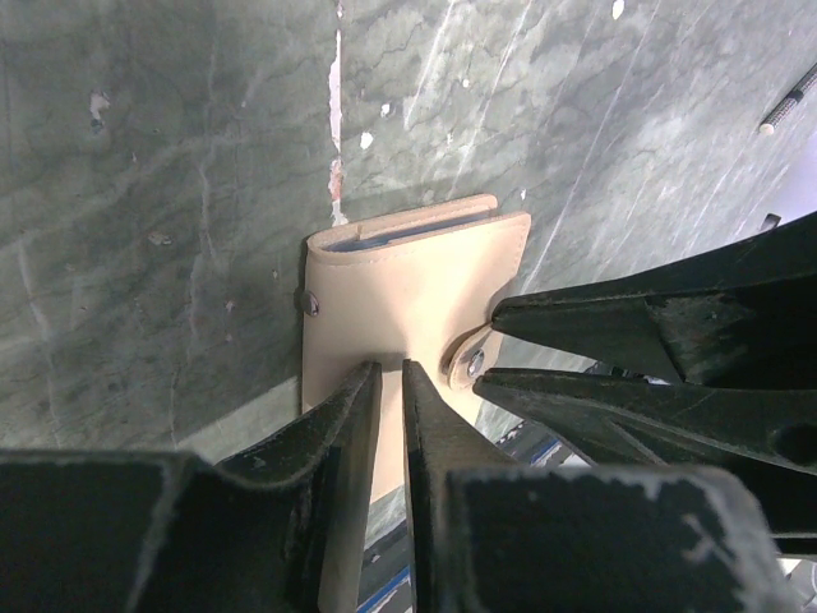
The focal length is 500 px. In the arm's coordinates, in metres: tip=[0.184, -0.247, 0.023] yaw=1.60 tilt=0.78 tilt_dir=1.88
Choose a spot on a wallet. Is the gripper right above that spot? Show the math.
Wallet: at (401, 286)
Going straight down, the gripper lands at: (401, 365)
Gap right in the image ~ 0.002 m
Gap up in the image ~ 0.028 m
Image right, in the arm's axes = (cos(yaw), sin(yaw)) = (cos(1.60), sin(1.60)) = (-0.029, 1.000)
Image up, in the arm's axes = (-sin(yaw), cos(yaw)) = (-1.000, -0.029)
Move = gap right * image right + gap up * image up = 0.002 * (-0.029, 1.000) + 0.028 * (-1.000, -0.029) = (-0.028, 0.001) m
Goal = tip + move = (0.184, -0.247) + (-0.028, 0.001) = (0.156, -0.246) m
Length of the move = sqrt((-0.028)**2 + 0.001**2) = 0.028 m
Lined up (within 0.02 m)? 0.028 >= 0.02, so no
